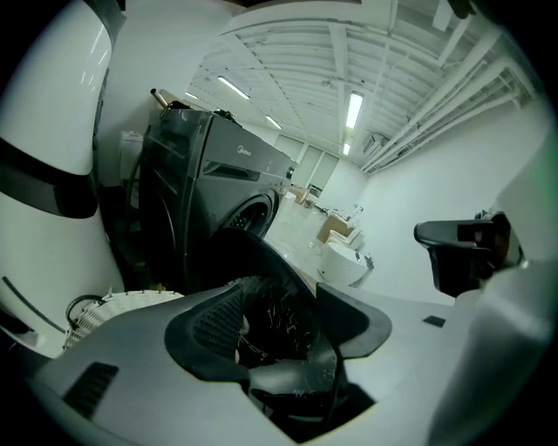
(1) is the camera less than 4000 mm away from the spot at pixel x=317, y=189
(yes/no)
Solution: no
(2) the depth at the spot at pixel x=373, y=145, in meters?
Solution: 2.67
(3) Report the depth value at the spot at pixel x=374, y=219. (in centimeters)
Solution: 246
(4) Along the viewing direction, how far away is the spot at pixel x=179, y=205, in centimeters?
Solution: 27
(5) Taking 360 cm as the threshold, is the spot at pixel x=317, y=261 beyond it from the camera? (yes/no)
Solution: no
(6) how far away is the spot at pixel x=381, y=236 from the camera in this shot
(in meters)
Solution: 1.83
